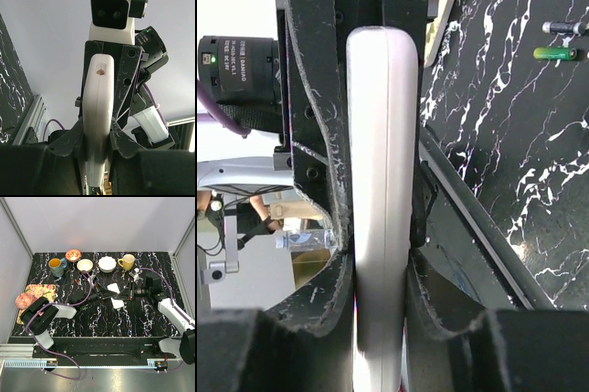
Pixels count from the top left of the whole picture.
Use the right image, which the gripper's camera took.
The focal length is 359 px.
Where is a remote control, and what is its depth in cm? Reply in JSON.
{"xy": [381, 116], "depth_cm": 9.2}
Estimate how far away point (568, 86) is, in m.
0.320
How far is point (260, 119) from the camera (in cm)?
24.8
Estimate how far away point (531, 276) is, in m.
0.365
